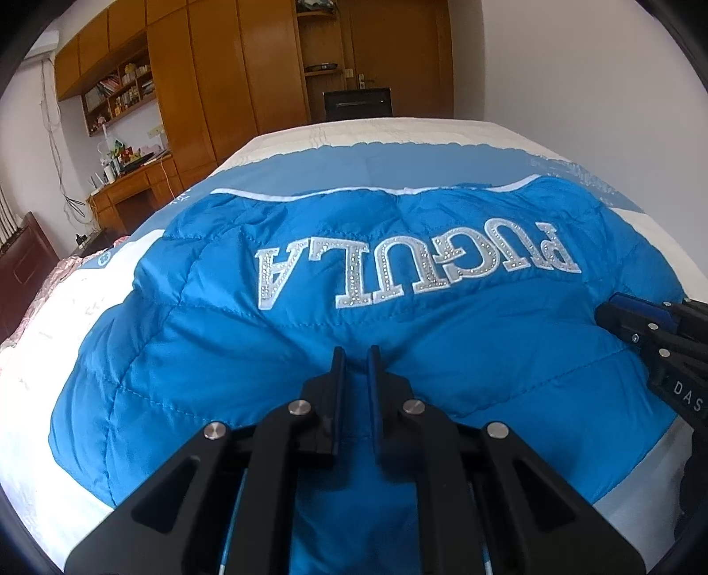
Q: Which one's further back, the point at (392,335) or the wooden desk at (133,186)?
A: the wooden desk at (133,186)
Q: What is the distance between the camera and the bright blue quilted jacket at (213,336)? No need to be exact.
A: around 128 millimeters
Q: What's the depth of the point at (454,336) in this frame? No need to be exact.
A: around 121 millimeters
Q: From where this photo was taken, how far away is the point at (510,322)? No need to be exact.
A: around 123 millimeters
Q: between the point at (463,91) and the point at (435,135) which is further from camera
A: the point at (463,91)
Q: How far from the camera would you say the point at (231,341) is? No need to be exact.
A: around 126 millimeters
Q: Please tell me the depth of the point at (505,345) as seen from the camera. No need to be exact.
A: around 114 millimeters
